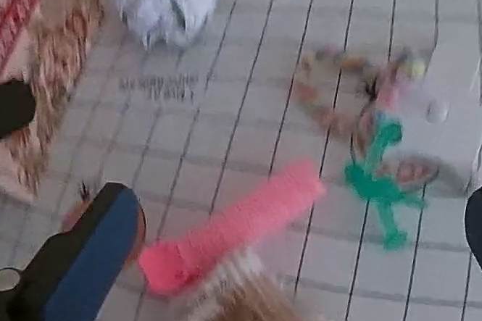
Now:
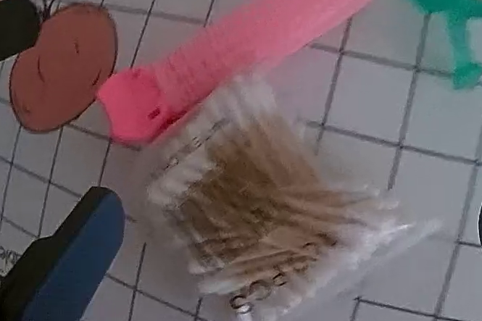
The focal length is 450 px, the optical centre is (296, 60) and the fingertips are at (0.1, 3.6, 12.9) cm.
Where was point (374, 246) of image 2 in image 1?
out of view
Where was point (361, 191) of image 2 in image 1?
out of view
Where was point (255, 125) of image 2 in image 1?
[248, 282]
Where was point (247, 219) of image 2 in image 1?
out of view
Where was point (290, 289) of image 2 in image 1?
out of view
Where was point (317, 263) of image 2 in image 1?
out of view
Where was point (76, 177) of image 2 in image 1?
[116, 318]
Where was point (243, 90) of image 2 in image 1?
[240, 260]
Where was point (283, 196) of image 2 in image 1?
out of view
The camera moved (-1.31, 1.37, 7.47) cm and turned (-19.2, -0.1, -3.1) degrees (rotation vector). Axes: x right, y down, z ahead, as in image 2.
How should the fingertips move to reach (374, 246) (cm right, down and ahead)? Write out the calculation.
In image 1: out of view, so can't triangulate
Depth by eye ≈ 12.9 cm
Right of the camera ≈ 2.4 cm
Down from the camera ≈ 5.7 cm
From the fingertips = (right, down, depth) − fingertips = (2.4, 5.7, 12.9) − (0.1, 3.6, 12.9) = (2.3, 2.1, 0.0) cm
Between the fingers? no
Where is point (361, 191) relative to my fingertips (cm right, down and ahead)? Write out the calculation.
In image 1: out of view, so can't triangulate
Depth by eye ≈ 13.3 cm
Right of the camera ≈ 2.0 cm
Down from the camera ≈ 4.0 cm
From the fingertips = (right, down, depth) − fingertips = (2.0, 4.0, 13.3) − (0.1, 3.6, 12.9) = (1.9, 0.4, 0.4) cm
Between the fingers? yes
